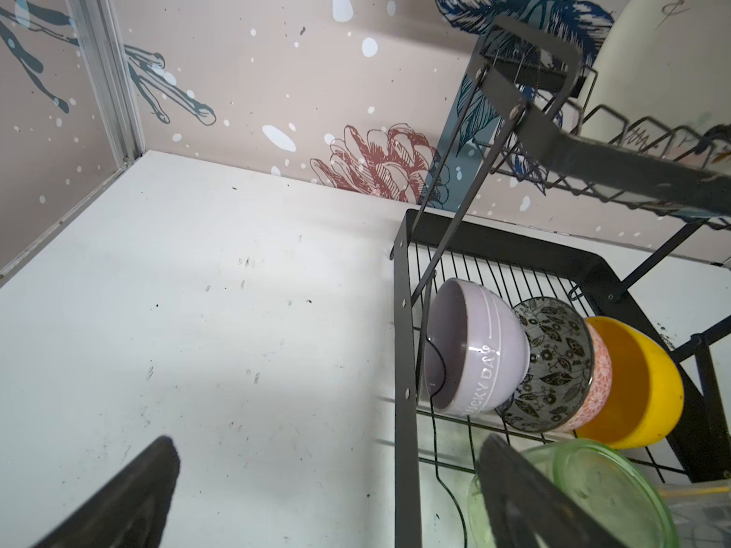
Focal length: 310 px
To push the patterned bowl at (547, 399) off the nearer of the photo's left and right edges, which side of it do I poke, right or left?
left
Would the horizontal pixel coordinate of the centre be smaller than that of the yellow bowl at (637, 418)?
yes
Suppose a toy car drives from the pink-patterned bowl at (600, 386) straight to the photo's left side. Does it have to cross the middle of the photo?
yes
